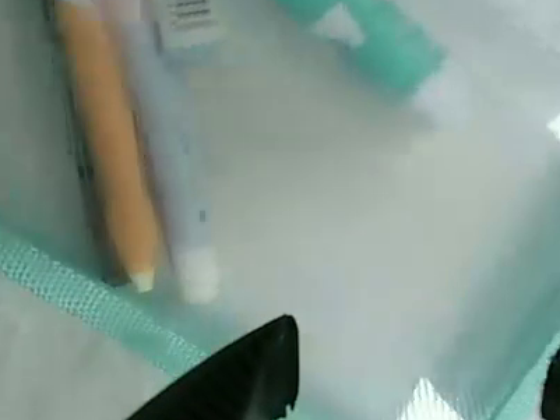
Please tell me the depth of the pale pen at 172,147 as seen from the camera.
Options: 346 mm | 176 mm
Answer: 176 mm
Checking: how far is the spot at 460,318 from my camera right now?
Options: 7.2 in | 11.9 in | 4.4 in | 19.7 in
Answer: 7.2 in
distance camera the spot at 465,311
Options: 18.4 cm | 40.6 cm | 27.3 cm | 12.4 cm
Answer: 18.4 cm
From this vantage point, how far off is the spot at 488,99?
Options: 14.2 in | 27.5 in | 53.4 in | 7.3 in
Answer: 7.3 in
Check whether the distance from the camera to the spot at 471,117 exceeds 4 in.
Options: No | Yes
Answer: Yes
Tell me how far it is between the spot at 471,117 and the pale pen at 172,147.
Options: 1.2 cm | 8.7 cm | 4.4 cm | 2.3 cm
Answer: 8.7 cm
